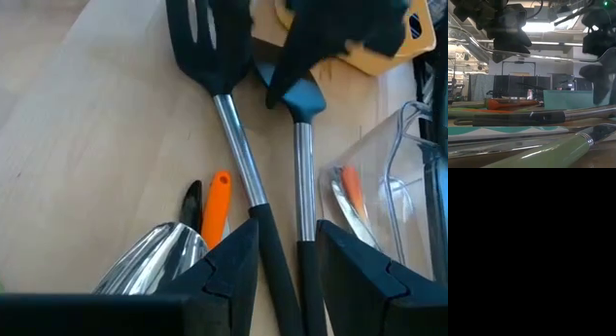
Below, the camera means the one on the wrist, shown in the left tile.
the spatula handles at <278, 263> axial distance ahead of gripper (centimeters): 11.3
